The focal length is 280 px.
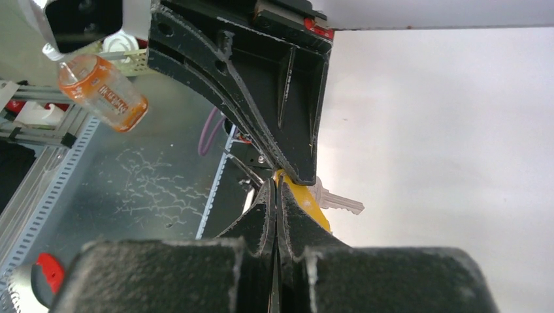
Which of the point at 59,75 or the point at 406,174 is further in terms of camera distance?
the point at 59,75

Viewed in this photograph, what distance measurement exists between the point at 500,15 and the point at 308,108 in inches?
24.96

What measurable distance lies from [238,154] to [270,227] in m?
0.443

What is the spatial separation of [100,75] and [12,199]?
0.355 m

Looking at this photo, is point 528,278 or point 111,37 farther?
point 111,37

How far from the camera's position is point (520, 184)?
0.408 meters

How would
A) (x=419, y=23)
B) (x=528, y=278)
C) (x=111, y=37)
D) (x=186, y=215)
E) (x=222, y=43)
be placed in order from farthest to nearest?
(x=111, y=37) > (x=419, y=23) > (x=186, y=215) > (x=528, y=278) > (x=222, y=43)

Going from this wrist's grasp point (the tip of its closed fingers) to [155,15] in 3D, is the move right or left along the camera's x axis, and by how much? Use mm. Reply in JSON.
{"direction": "left", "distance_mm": 58}

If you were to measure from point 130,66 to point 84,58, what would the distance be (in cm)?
15.8

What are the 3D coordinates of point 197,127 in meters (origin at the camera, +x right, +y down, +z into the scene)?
(-0.167, -0.059, 0.574)

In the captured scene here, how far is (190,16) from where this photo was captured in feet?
0.462

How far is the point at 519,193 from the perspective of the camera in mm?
403

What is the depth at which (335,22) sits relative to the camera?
0.666 meters

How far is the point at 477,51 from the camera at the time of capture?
1.719 ft

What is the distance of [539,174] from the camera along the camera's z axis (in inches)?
16.06

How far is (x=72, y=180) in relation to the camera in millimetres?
586

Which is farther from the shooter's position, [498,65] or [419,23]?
[419,23]

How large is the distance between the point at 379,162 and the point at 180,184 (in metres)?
0.357

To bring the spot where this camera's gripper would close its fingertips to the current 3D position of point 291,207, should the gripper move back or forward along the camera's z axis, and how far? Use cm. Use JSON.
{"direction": "back", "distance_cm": 4.4}

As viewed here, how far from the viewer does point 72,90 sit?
48.8 centimetres

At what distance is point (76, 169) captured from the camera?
0.597m

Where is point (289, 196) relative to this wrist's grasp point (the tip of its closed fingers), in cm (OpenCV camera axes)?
(0.6, 0.0, -3.0)

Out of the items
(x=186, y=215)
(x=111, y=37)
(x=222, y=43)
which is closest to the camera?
(x=222, y=43)

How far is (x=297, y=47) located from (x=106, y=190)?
1.771 feet

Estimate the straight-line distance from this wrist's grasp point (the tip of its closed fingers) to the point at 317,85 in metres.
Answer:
0.071

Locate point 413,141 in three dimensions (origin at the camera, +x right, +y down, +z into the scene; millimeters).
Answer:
(225, -26, 472)

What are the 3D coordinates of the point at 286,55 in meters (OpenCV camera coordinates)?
(0.004, -0.060, 0.167)
